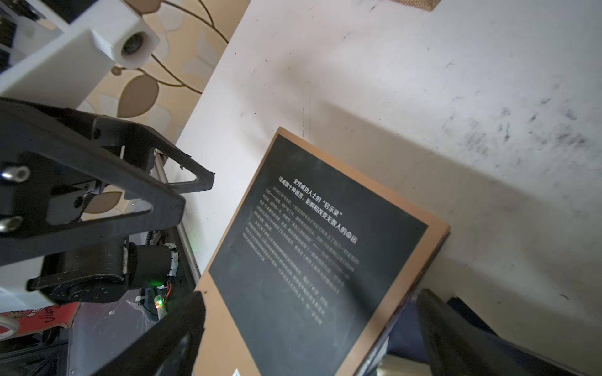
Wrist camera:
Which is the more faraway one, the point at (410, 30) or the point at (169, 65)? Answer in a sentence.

Looking at the point at (410, 30) and the point at (169, 65), the one further back is the point at (169, 65).

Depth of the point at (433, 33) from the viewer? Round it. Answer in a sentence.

From the look of it, the point at (433, 33) is 21cm from the camera.

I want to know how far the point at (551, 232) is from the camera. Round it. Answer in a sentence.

In this image, the depth of the point at (551, 232) is roughly 14cm.

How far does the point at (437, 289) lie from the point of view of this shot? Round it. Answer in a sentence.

Seen from the camera, the point at (437, 289) lies at a depth of 16cm.

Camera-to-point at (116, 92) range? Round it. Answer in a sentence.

The z-distance from the camera to the point at (116, 92) is 46cm.

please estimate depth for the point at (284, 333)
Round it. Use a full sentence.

The distance between the camera and the point at (284, 333) comes out to 15cm.

